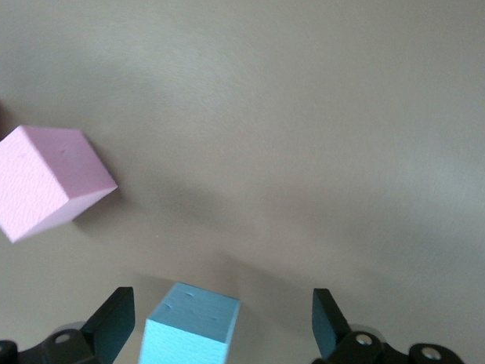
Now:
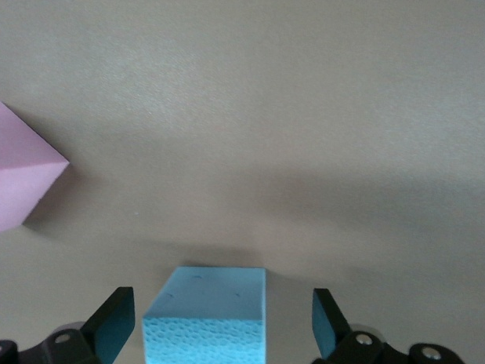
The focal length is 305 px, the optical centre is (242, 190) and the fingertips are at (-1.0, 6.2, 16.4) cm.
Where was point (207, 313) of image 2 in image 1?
[192, 328]
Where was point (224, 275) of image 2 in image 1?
[208, 299]
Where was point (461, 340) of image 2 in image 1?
out of view
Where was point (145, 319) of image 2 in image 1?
[147, 324]
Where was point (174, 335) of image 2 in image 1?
[167, 343]
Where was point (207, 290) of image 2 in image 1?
[194, 310]
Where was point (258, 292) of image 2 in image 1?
[229, 319]
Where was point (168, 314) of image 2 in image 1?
[164, 323]
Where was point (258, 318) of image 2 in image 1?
[224, 341]
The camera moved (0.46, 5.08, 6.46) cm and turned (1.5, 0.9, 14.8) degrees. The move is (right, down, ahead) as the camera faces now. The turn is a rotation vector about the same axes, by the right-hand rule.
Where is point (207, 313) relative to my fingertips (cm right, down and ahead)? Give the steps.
Match in image 1: (192, 328)
Lens distortion: small
Without the rotation = (192, 328) rotated by (-1.5, -0.9, -14.8) degrees = (225, 347)
Disparity in y = 347 − 313 = 34 px
Pixels from centre = 347 − 190 = 157 px
Depth = (focal length × move down − pixels from centre × move ahead) / disparity = (305 × 5.08 − 157 × 6.46) / 34 = (1549.4 − 1014.22) / 34 = 535.18 / 34 = 15.7 cm
Right of the camera = (x − centre x) × depth / focal length = (207 − 242) × 15.7 / 305 = -1.8 cm
Down from the camera = (y − centre y) × depth / focal length = (313 − 190) × 15.7 / 305 = 6.3 cm
Offset = (right, down, depth) − fingertips = (-1.8, 6.3, 15.7) − (-1.0, 6.2, 16.4) = (-0.8, 0.1, -0.7) cm
Between the fingers? yes
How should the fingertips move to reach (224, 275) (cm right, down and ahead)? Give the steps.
Match in image 1: (208, 299)
Lens distortion: small
Without the rotation = (208, 299) rotated by (-1.5, -0.9, -14.8) degrees = (233, 314)
Disparity in y = 314 − 275 = 39 px
Pixels from centre = 314 − 190 = 124 px
Depth = (focal length × move down − pixels from centre × move ahead) / disparity = (305 × 5.08 − 124 × 6.46) / 39 = (1549.4 − 801.04) / 39 = 748.36 / 39 = 19.2 cm
Right of the camera = (x − centre x) × depth / focal length = (224 − 242) × 19.2 / 305 = -1.1 cm
Down from the camera = (y − centre y) × depth / focal length = (275 − 190) × 19.2 / 305 = 5.4 cm
Offset = (right, down, depth) − fingertips = (-1.1, 5.4, 19.2) − (-1.0, 6.2, 16.4) = (-0.1, -0.8, 2.8) cm
Between the fingers? no
